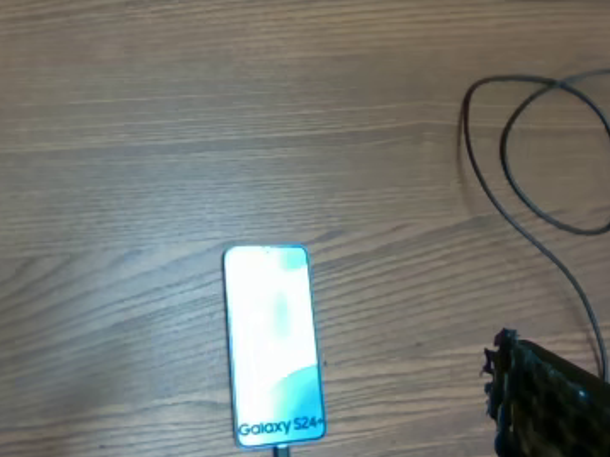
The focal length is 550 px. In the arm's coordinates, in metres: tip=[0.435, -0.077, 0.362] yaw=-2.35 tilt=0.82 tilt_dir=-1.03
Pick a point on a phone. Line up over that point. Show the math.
Phone: at (279, 418)
Spot straight below the gripper: (110, 359)
Offset right in the image ≈ 0.135 m
Offset up in the image ≈ -0.045 m
Image right, in the arm's axes = (cos(yaw), sin(yaw)) = (cos(-2.35), sin(-2.35)) = (-0.703, -0.711)
Image up, in the arm's axes = (-sin(yaw), cos(yaw)) = (0.711, -0.703)
Move = offset right × image right + offset up × image up = 0.135 × (-0.703, -0.711) + (-0.045) × (0.711, -0.703) = (-0.127, -0.064) m
Target = tip + move = (0.435, -0.077) + (-0.127, -0.064) = (0.308, -0.141) m
Distance to move = √((-0.127)² + (-0.064)²) = 0.142 m
Lined up to begin with (within 0.02 m)? 0.142 ≥ 0.02, so no
